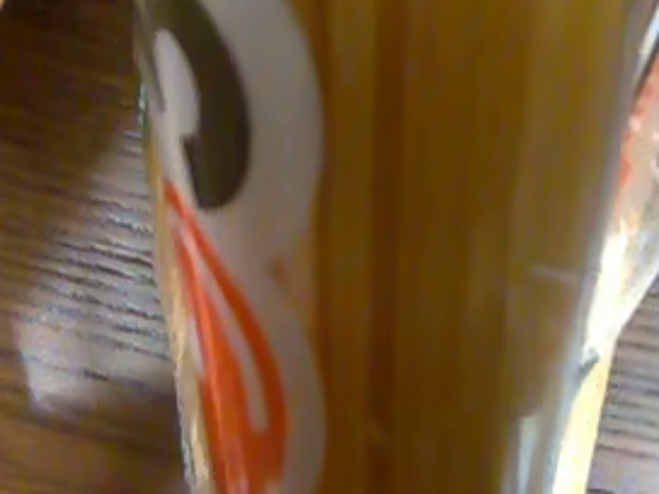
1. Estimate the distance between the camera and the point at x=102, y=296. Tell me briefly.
Close to 0.119 m.
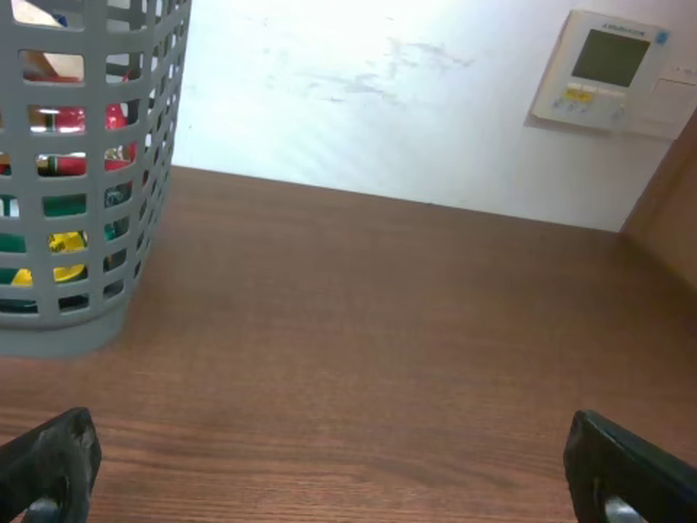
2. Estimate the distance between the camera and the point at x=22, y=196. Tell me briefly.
Close to 0.217 m.
